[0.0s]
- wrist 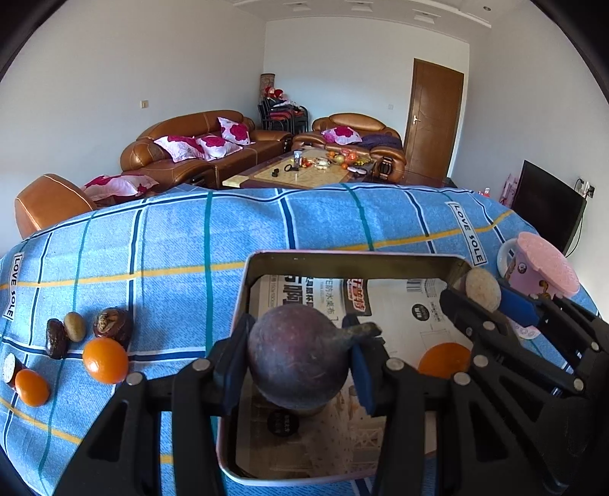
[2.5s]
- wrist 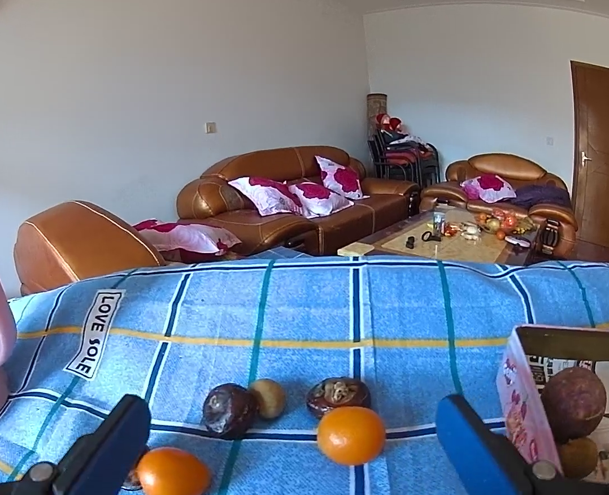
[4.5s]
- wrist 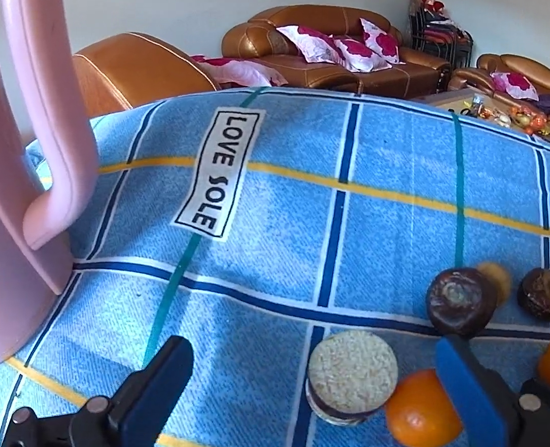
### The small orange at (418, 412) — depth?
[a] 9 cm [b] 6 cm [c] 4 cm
a

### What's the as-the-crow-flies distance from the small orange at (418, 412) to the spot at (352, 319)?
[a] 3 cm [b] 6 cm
b

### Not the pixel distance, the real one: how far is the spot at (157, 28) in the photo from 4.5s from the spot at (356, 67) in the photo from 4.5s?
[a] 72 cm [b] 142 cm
b

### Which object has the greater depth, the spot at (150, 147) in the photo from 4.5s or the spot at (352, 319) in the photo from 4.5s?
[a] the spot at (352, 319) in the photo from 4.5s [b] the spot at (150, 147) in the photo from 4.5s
b

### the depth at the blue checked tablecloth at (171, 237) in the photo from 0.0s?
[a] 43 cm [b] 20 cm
b

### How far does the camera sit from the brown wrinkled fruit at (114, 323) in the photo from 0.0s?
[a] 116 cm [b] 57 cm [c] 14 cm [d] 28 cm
c

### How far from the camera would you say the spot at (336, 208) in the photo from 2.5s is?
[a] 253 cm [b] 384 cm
a

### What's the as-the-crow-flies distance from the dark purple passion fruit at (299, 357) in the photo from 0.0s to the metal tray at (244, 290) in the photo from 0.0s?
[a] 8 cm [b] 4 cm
a

